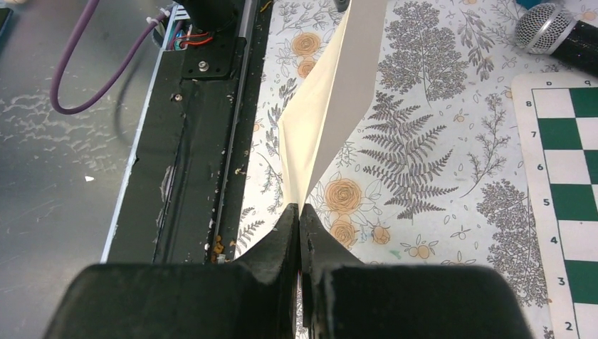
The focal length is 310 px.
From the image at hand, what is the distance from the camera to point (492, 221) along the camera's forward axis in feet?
0.99

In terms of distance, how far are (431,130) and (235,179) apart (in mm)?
233

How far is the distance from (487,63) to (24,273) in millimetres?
605

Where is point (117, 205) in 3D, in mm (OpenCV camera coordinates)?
(-222, 44, 375)

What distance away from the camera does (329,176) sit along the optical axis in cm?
34.7

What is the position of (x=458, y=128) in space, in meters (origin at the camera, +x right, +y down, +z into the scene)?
(0.178, -0.046, 0.341)

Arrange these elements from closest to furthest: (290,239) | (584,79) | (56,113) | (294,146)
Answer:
(290,239) < (294,146) < (584,79) < (56,113)

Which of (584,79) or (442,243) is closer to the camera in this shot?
(442,243)

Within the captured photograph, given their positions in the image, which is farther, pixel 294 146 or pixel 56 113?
pixel 56 113

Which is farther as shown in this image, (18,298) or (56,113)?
(56,113)

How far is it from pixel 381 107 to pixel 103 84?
395mm

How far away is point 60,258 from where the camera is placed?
1.191 ft

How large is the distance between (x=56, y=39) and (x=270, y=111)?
398 millimetres

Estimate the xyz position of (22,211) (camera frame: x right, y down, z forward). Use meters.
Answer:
(-0.356, 0.054, 0.394)

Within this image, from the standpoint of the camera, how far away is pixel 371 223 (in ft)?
1.06

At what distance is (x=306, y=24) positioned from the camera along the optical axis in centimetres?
42.7

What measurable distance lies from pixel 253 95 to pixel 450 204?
0.27m

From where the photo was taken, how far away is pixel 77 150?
0.41 meters

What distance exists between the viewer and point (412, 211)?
319 mm

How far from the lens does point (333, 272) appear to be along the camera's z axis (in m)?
0.04

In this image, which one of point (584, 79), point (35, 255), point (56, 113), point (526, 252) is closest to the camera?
point (526, 252)

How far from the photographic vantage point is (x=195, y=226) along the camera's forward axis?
1.154 ft

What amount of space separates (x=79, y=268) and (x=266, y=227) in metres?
0.23
